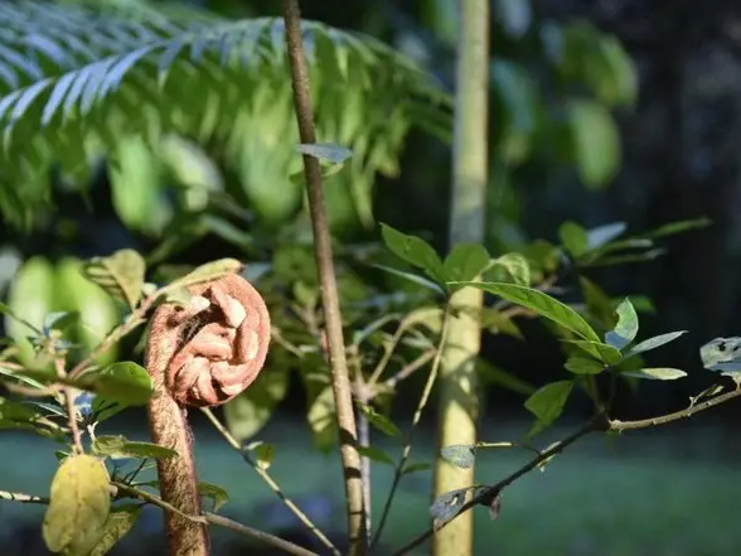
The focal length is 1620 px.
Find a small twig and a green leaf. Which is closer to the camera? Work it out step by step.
Small twig: pixel (413, 426), depth ≈ 115.7 cm
Green leaf: pixel (538, 305), depth ≈ 94.2 cm
Compare the depths: 94.2 < 115.7
Answer: green leaf
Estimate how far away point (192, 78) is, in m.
1.595
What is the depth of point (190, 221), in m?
1.556
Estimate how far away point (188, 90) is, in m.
1.609
